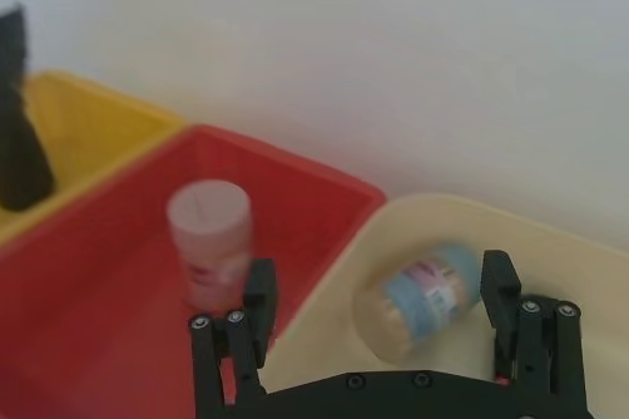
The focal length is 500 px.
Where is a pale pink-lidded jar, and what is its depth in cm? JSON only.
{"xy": [209, 217], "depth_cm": 26.8}
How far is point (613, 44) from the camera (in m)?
0.237
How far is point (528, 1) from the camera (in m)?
0.248
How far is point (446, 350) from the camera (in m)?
0.270
